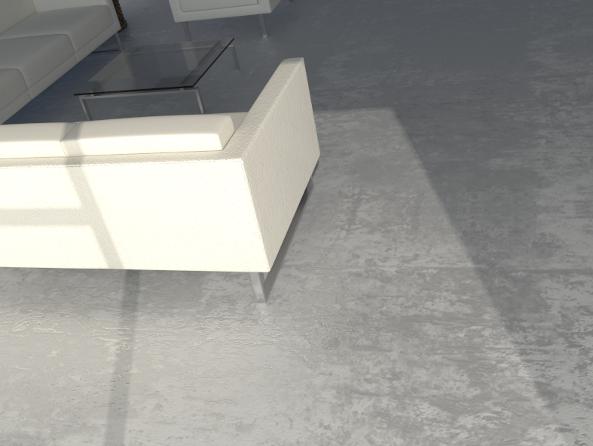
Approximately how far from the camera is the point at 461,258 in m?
2.37

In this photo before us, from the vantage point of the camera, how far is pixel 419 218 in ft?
8.59

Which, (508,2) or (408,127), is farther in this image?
(508,2)

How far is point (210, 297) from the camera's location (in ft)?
8.00

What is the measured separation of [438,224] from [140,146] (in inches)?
45.3

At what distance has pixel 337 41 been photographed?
443cm

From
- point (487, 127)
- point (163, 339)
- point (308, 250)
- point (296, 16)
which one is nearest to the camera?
point (163, 339)

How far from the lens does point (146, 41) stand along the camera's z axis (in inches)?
204

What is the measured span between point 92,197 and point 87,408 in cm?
69

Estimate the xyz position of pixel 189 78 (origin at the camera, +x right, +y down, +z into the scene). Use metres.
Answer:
(-0.61, -0.81, 3.80)

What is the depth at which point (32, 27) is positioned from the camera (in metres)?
4.60

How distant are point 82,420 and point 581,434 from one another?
1436 millimetres

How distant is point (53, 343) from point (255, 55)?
2677mm

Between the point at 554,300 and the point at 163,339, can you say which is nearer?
the point at 554,300

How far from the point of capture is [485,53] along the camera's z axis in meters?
3.84

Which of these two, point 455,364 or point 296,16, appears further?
point 296,16

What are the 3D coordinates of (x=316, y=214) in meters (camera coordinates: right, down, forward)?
(0.08, -0.03, 2.77)

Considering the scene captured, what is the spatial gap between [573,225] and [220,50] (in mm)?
2472

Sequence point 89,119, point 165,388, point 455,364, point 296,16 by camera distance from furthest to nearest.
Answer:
point 296,16
point 89,119
point 165,388
point 455,364

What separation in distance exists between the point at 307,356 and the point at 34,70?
114 inches

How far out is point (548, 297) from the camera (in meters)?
2.13

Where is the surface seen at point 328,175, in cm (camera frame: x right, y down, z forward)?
(15, -21, 301)

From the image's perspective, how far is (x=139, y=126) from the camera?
7.14 feet
